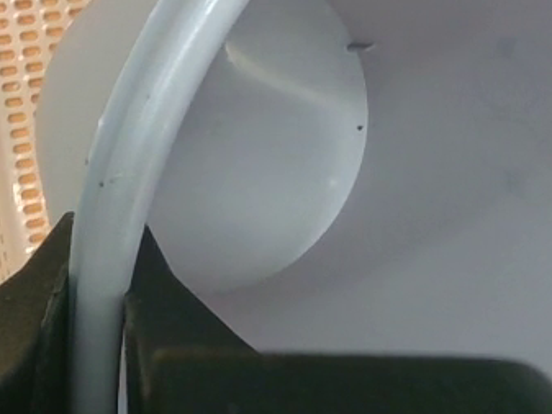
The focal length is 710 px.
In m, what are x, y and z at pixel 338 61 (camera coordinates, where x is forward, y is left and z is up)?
(0.196, -0.016, 0.040)

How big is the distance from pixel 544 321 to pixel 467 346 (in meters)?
0.02

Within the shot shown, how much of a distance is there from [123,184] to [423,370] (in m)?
0.07

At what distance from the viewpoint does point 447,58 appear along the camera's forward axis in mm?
197

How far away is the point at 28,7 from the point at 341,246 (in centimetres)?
28.5

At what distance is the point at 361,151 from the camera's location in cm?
21.3

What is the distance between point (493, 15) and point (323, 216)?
2.82 inches

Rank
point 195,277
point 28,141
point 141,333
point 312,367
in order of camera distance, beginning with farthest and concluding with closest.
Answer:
point 28,141 → point 195,277 → point 141,333 → point 312,367

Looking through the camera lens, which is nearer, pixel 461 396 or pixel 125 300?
pixel 461 396

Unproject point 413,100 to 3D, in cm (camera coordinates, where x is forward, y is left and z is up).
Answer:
(20.5, -3.7, 3.0)

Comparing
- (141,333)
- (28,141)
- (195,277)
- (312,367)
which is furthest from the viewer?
(28,141)

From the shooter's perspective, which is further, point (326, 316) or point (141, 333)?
point (326, 316)

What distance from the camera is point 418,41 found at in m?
0.20

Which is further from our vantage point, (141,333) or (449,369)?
(141,333)

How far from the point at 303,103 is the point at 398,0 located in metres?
0.04

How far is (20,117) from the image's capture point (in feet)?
1.35

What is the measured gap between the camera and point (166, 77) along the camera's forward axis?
0.312 feet

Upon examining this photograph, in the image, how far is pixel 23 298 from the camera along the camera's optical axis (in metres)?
0.09

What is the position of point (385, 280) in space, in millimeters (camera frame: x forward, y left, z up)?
(215, -30, -21)

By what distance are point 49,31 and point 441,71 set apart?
11.38 inches

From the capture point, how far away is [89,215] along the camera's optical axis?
0.10m

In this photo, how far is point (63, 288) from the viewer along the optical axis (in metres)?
0.10

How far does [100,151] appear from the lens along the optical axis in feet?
0.33
